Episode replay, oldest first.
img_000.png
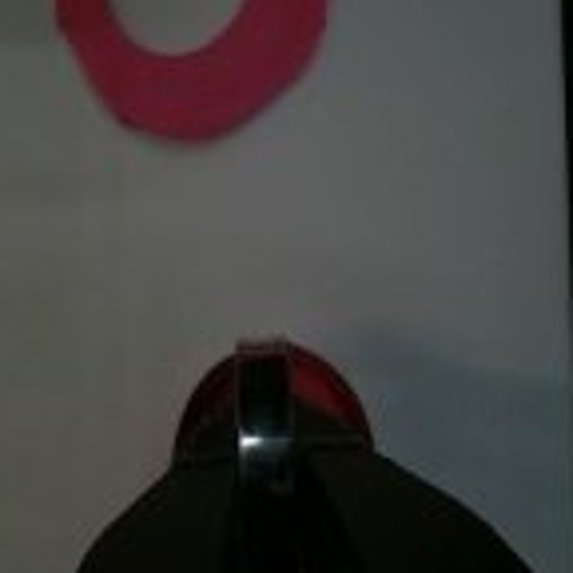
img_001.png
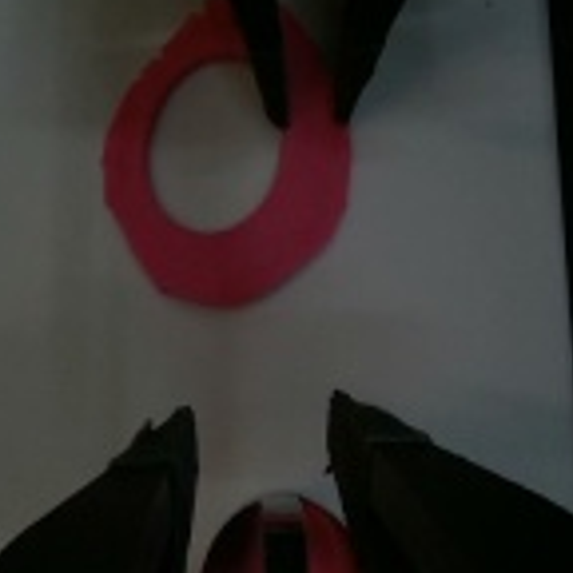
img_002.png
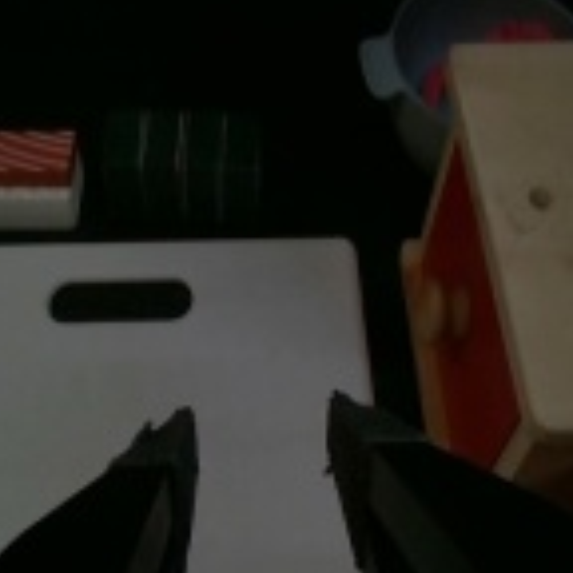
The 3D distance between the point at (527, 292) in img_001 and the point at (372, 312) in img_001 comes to 54mm.
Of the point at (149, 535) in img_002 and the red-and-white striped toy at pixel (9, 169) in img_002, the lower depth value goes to the point at (149, 535) in img_002.
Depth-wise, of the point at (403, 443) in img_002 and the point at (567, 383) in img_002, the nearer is the point at (403, 443) in img_002.
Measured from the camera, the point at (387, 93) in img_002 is 379mm away.
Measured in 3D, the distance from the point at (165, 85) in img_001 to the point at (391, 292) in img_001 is 101mm.
